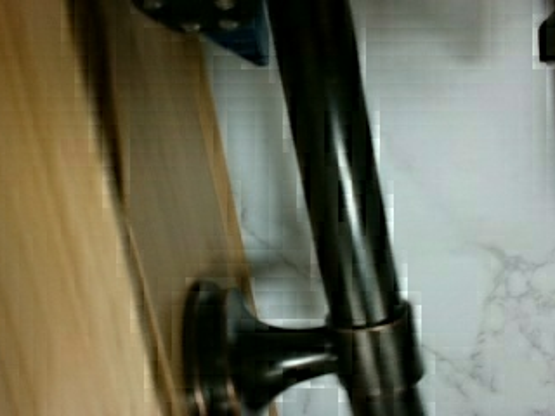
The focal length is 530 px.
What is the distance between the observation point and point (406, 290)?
0.770 feet

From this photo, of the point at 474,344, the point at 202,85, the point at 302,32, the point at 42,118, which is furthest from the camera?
the point at 474,344

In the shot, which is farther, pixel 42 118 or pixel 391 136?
pixel 391 136

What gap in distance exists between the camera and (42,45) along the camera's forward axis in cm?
9.9

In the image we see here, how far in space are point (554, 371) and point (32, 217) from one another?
226 millimetres

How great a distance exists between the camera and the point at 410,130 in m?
0.223

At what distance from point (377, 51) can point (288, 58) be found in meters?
0.099

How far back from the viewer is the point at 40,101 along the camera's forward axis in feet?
0.329

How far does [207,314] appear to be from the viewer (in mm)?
148

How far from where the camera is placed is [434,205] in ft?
0.746

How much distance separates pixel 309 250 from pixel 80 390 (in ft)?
0.458

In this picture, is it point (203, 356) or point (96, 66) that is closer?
point (96, 66)

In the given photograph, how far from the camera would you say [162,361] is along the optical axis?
0.116 metres

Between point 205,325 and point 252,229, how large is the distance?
0.308 feet

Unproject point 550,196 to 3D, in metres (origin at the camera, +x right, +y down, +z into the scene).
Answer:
(0.115, -0.005, 0.222)

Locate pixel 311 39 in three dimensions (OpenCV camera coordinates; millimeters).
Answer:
(8, -41, 129)

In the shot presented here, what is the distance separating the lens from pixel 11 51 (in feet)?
0.326

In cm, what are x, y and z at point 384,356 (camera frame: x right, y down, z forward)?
(2.9, 4.0, 14.3)

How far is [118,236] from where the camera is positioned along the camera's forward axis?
10.4cm

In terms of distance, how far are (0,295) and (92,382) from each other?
25 mm

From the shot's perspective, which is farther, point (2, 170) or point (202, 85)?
point (202, 85)

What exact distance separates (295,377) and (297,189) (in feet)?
0.326

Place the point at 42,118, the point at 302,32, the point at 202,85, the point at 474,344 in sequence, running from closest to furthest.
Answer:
1. the point at 42,118
2. the point at 302,32
3. the point at 202,85
4. the point at 474,344
